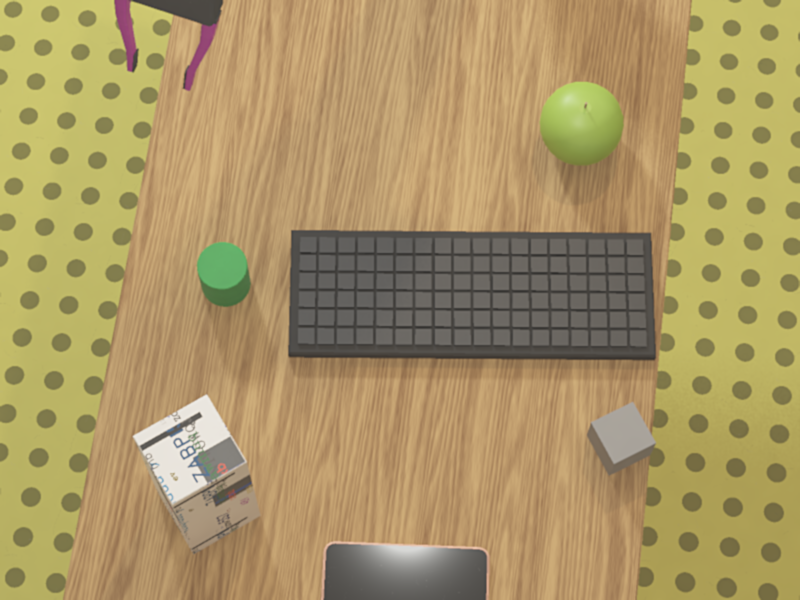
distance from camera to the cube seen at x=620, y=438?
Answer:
6.2 feet
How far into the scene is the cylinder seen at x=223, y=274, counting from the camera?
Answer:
6.3 feet
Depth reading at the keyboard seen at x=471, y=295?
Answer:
6.4 feet
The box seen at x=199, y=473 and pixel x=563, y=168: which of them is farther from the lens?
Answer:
pixel x=563, y=168
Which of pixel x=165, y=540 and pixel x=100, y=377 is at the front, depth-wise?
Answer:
pixel x=165, y=540
